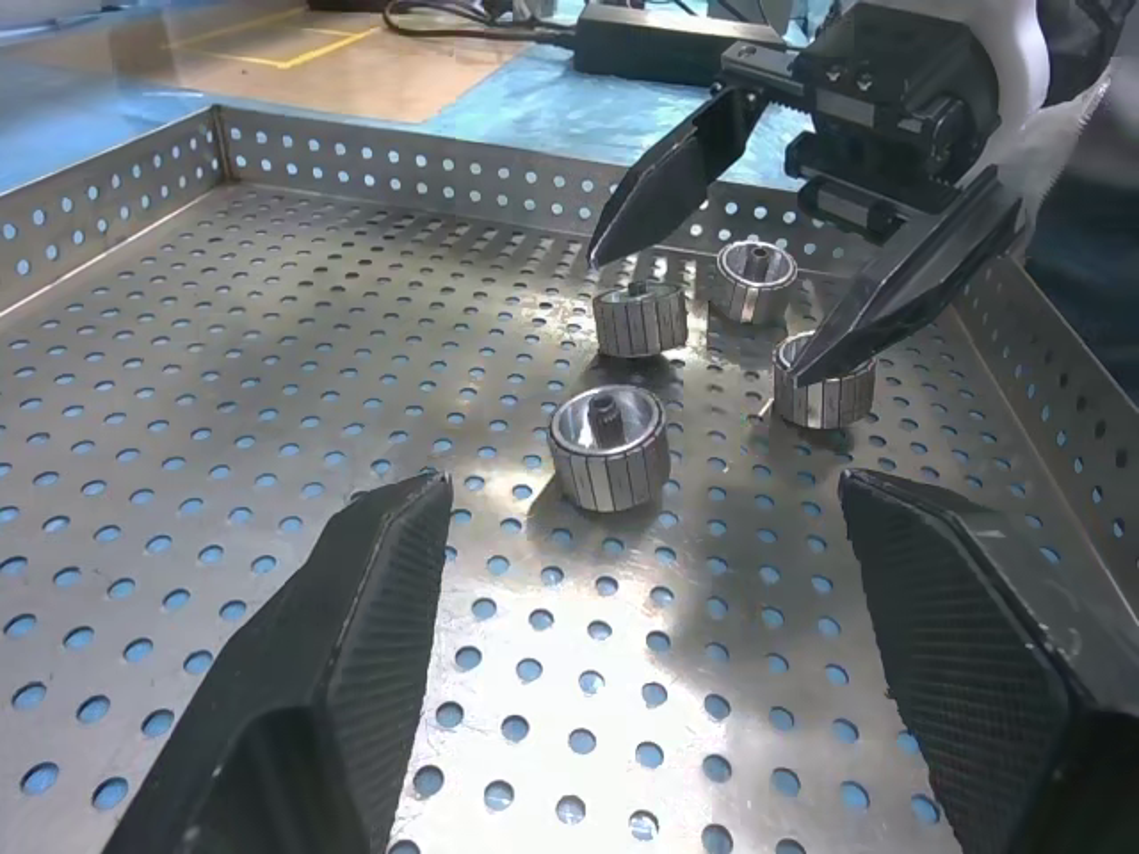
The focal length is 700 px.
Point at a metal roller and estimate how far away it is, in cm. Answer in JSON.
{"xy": [607, 431], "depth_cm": 20.9}
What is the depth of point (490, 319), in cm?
29.6
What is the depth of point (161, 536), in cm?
18.9
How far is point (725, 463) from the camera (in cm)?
23.4
